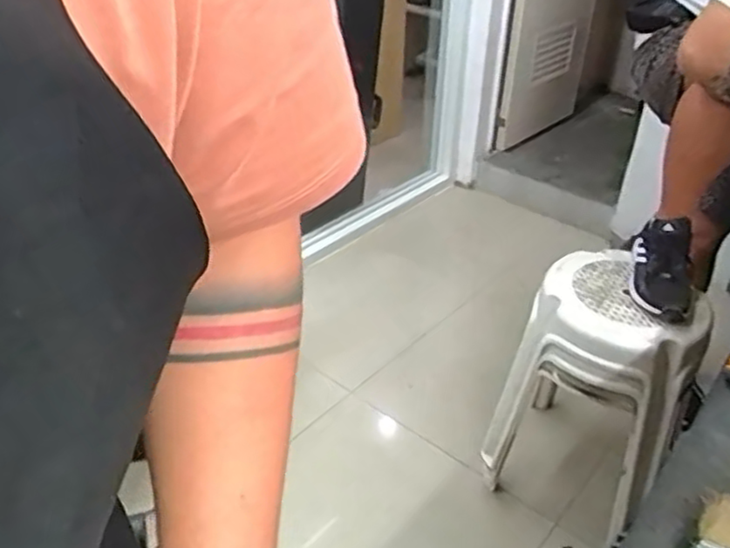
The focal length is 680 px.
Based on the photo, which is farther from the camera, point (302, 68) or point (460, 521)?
point (460, 521)

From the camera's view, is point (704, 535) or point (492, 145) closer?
point (704, 535)

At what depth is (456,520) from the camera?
4.861 ft

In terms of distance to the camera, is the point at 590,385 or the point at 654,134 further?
the point at 654,134

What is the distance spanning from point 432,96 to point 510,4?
1.488 feet

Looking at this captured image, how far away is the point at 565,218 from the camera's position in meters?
2.468

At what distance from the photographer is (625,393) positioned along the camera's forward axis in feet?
3.905

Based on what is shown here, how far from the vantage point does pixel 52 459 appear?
0.580 ft

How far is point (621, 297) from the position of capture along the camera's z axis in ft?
4.090

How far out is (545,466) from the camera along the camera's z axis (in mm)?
1574

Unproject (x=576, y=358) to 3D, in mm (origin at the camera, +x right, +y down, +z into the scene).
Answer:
(388, 155, 1222)

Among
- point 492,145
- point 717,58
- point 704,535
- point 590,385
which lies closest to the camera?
point 704,535

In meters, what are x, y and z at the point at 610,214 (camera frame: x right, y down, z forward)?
(0.869, -0.212, 2.343)

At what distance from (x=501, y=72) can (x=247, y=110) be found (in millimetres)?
2477

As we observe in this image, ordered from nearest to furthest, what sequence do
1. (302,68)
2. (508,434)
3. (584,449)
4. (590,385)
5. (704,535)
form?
(302,68), (704,535), (590,385), (508,434), (584,449)

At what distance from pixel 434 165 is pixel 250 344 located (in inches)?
94.69

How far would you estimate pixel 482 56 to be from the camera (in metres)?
2.493

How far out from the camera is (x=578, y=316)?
122.1 centimetres

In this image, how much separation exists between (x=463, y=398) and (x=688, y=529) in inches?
55.56

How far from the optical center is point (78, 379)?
0.182 metres

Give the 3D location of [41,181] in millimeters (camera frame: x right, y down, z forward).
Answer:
(-73, -21, 160)

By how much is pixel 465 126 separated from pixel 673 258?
1473mm

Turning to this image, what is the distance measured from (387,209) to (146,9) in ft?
8.424
